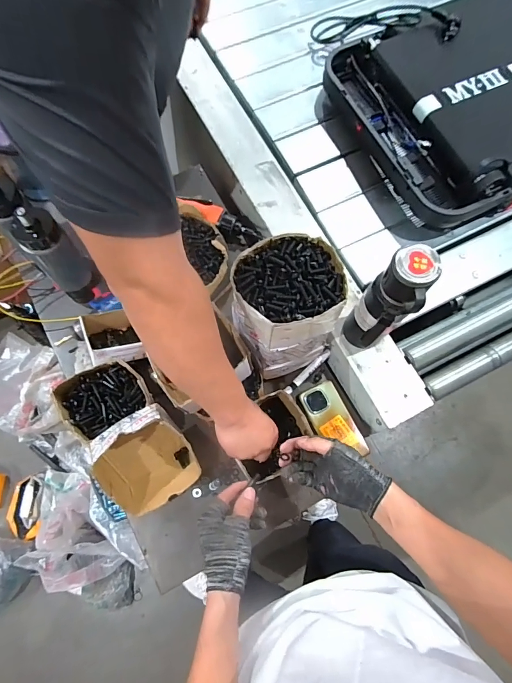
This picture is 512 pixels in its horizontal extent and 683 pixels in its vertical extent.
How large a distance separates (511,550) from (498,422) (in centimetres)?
48.5

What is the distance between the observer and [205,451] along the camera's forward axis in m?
0.686

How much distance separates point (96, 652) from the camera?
1.062 metres

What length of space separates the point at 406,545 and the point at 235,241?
0.675 meters

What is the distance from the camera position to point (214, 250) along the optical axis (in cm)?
78.0

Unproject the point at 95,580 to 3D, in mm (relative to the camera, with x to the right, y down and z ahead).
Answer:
(-483, 721, 1000)

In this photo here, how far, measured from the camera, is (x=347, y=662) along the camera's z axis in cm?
30.9

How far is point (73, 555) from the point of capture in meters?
0.981

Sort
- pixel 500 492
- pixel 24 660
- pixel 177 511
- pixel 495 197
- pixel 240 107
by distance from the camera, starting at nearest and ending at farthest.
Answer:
1. pixel 177 511
2. pixel 495 197
3. pixel 240 107
4. pixel 24 660
5. pixel 500 492

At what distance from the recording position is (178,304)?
40.5 centimetres

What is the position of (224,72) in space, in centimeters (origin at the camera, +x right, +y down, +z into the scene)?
(-7.8, -63.7, 95.0)

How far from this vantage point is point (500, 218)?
0.823 m

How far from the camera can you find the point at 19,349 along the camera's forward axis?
126.7 centimetres

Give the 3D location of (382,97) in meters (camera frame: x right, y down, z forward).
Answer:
(0.278, -0.530, 0.874)

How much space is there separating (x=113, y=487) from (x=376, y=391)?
1.651 feet

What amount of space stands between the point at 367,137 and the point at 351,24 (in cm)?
27.8

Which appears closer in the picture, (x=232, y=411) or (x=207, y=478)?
(x=232, y=411)

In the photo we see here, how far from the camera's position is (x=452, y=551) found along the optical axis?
1.299ft

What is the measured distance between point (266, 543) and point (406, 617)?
0.872 m

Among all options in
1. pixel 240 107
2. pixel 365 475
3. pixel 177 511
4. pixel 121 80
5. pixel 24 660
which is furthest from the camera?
pixel 24 660

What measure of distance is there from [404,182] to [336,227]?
155 millimetres

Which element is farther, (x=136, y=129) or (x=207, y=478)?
(x=207, y=478)

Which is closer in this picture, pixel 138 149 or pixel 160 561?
pixel 138 149
